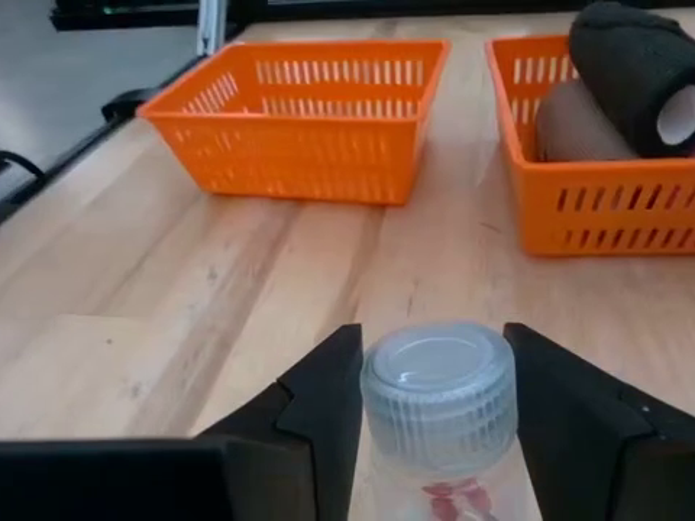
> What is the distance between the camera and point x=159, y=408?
It's about 183 millimetres away.
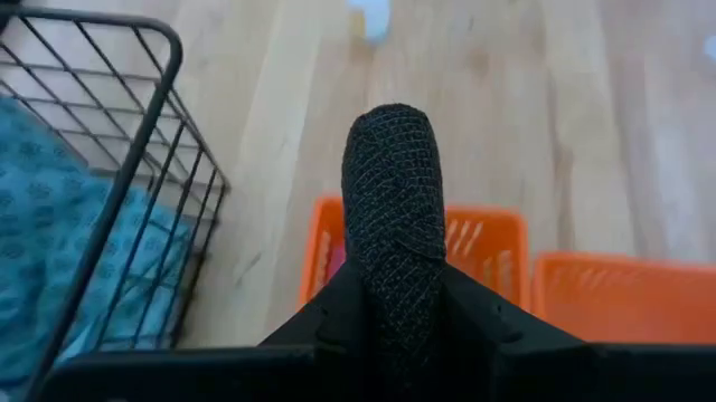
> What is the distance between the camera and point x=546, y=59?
It's about 288 millimetres away.
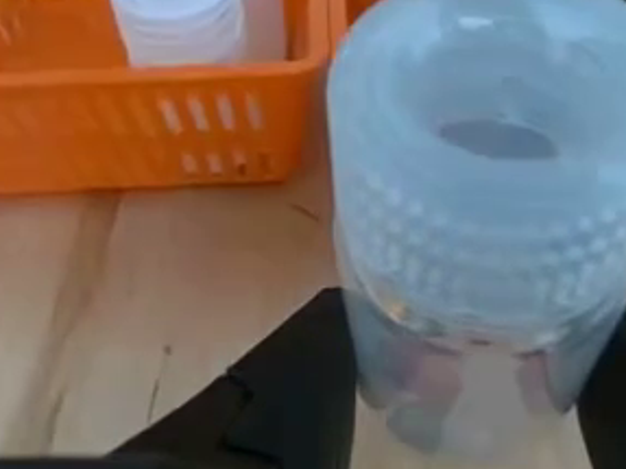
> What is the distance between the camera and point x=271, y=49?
It's about 215 millimetres away.
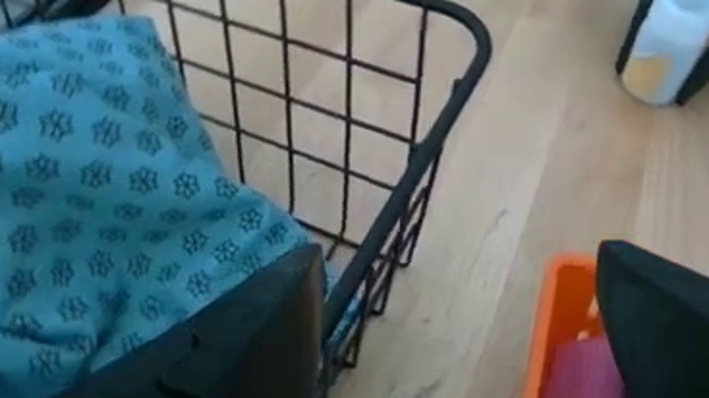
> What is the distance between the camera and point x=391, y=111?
It's about 337 millimetres away.
